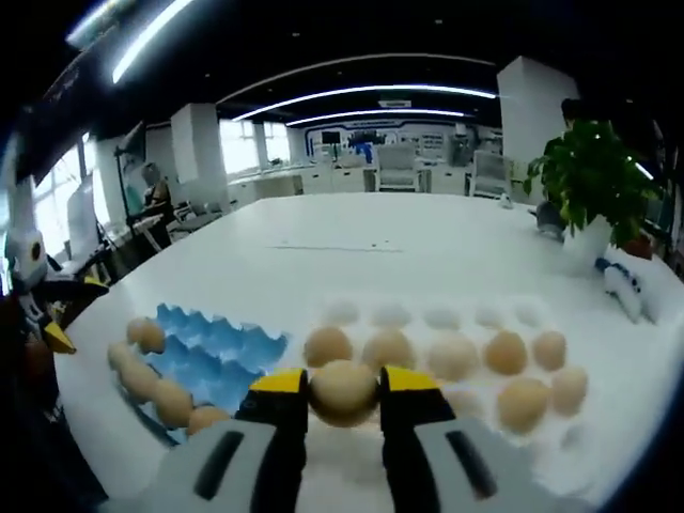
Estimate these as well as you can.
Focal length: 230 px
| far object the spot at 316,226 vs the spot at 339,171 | The spot at 339,171. |
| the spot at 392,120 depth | 5.56 meters. |
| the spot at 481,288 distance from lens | 0.29 meters. |
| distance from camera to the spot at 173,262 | 0.48 meters. |
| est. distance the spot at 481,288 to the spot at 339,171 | 2.48 meters. |
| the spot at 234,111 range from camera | 4.14 meters. |
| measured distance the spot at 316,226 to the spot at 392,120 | 6.65 meters. |
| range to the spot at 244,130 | 4.82 meters. |
